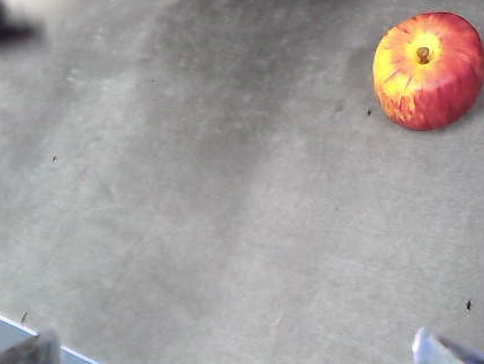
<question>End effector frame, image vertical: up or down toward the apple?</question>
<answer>up</answer>
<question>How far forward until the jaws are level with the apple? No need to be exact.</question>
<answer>23cm</answer>
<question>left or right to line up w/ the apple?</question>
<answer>right</answer>
